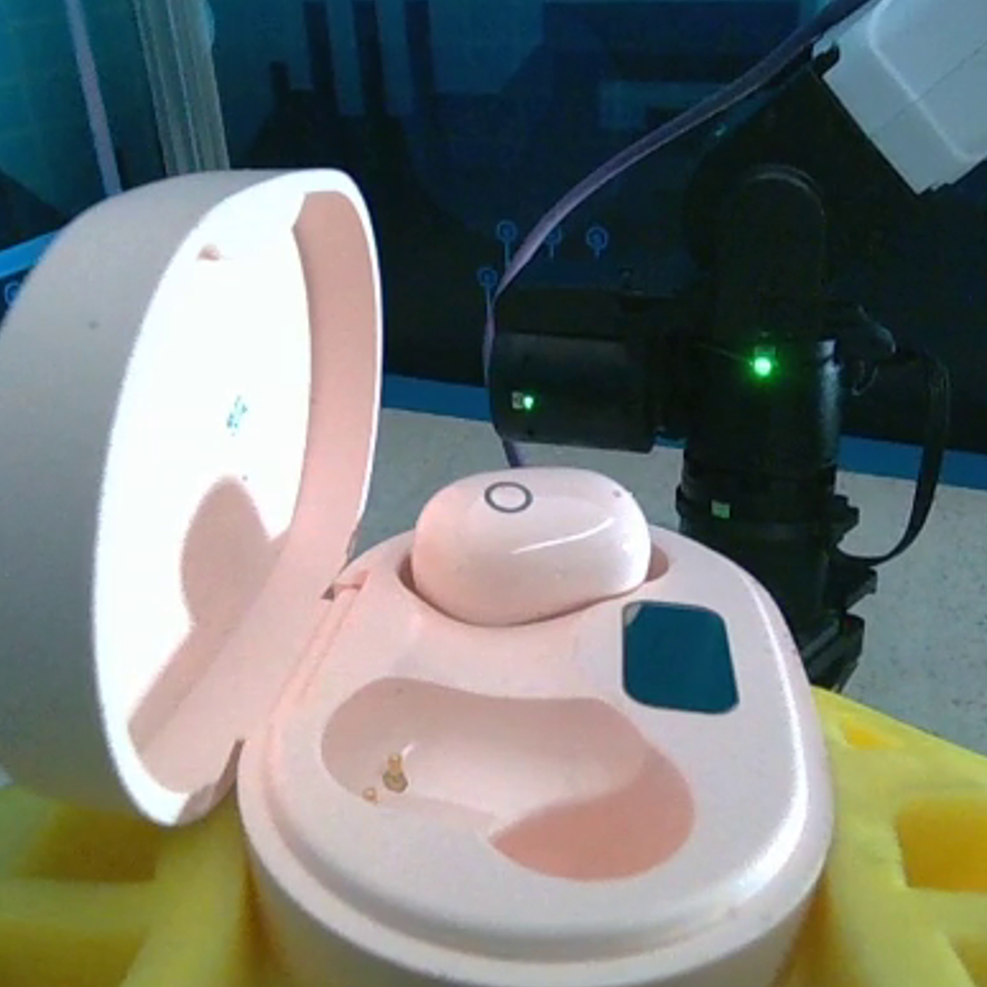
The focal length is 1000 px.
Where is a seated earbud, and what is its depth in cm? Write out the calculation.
Pixel: (516, 547)
Opposite edges: (412, 553), (649, 538)
Size in the image = sqrt((649 - 412)^2 + (553 - 538)^2) = 237 px
True size: about 2.0 cm
Depth = focal length * true size / size in the image = 1000 * 2.0 / 237 = 8.4 cm
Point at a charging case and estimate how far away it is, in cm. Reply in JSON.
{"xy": [488, 809], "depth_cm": 6.5}
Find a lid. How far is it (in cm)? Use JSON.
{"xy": [177, 414], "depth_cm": 7.3}
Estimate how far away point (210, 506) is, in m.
0.082
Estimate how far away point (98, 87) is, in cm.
74.8
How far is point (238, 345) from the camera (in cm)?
8.1
